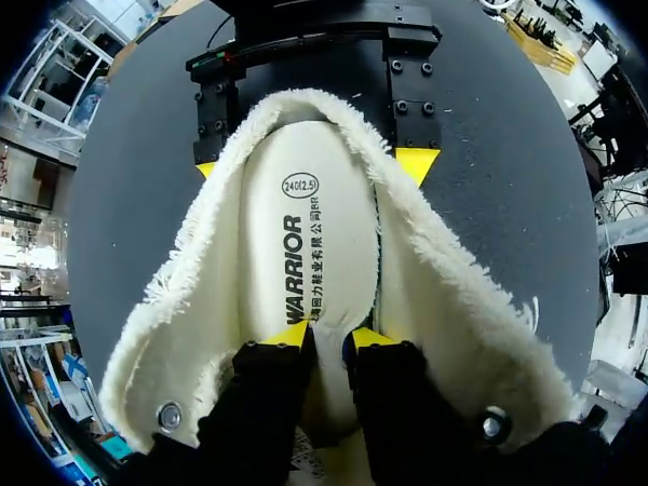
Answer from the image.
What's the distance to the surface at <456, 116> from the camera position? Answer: Close to 4.5 inches.
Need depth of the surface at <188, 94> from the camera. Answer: I'd estimate 6.0 inches.
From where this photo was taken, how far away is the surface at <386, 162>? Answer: It's about 2.8 inches away.
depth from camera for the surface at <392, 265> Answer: About 3.3 inches.
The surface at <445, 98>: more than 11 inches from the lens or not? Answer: No.
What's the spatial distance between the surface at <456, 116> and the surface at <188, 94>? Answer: Close to 8.8 inches.
